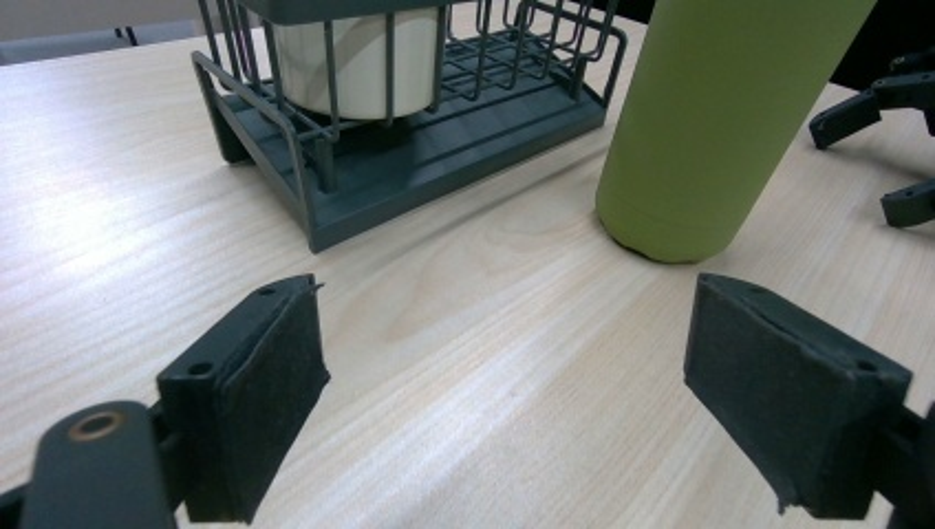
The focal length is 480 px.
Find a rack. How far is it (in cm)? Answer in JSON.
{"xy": [356, 170], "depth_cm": 23.2}
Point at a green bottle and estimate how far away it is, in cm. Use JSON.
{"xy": [737, 60], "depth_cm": 16.5}
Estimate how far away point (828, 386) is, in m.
0.064
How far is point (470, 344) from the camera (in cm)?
18.4
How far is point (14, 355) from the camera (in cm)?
16.1
